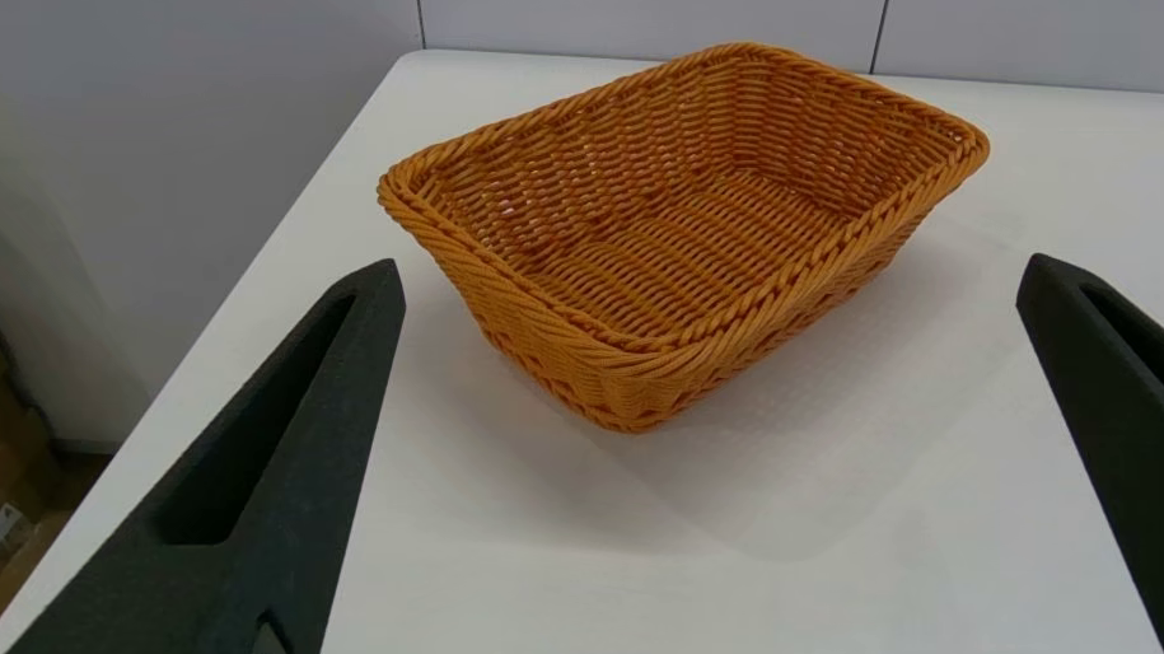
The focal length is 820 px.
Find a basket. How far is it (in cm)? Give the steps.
Pixel: (648, 222)
Edges: (622, 78), (793, 335)
Size in pixels = √((793 − 622)² + (335 − 78)²) = 309 px
True size ≈ 18.1 cm
Distance from the camera = focal length × true size / size in pixels = 820 × 18.1 / 309 = 48.0 cm
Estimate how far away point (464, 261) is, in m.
0.345
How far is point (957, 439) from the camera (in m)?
0.398
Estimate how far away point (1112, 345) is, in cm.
10.1
